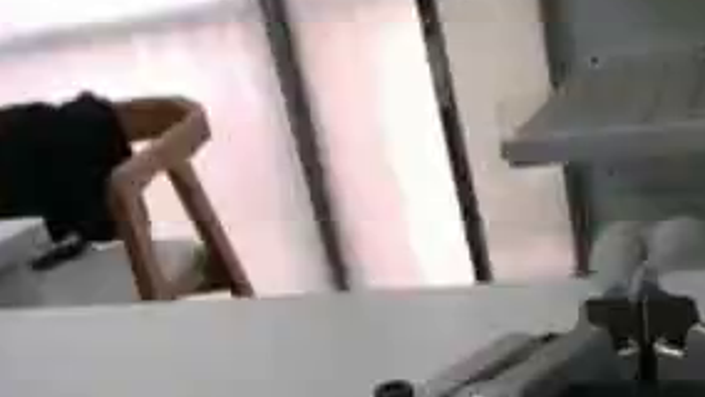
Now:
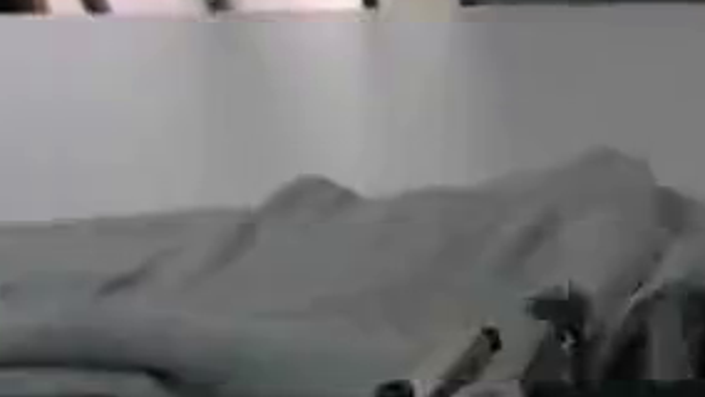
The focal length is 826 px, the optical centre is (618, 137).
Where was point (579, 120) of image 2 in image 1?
out of view
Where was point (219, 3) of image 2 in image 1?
[318, 176]
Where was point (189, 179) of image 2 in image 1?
out of view
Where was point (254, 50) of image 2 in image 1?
[315, 391]
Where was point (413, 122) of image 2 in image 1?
out of view
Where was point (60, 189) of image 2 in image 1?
out of view
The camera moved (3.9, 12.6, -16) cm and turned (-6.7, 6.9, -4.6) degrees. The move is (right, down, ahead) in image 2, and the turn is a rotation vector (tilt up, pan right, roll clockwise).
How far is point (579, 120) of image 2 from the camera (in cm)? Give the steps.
In image 1: out of view, so can't triangulate
Depth by eye: about 42.5 cm
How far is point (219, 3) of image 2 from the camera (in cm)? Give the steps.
In image 1: (318, 176)
Lens distortion: small
Without the rotation = (318, 176) rotated by (6.7, -6.9, 4.6) degrees = (200, 49)
Disparity in y = 49 - 3 = 46 px
Pixels from centre = 49 - 137 = -88 px
Depth = (focal length * move down - pixels from centre * move ahead) / disparity = (826 * 12.6 - (-88) * (-16)) / 46 = (10407.6 - 1408) / 46 = 8999.6 / 46 = 195.6 cm
